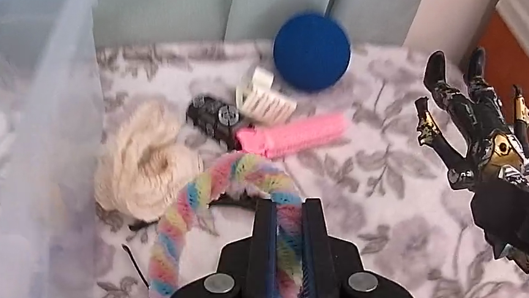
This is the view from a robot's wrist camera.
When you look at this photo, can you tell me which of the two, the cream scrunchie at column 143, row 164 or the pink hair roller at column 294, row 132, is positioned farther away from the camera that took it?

The pink hair roller

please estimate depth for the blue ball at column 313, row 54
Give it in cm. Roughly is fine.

About 37 centimeters

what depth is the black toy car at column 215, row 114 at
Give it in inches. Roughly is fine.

About 13 inches

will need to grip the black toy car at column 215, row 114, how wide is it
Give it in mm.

About 36 millimeters

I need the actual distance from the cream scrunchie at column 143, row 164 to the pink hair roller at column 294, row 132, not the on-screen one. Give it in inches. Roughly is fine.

About 5 inches

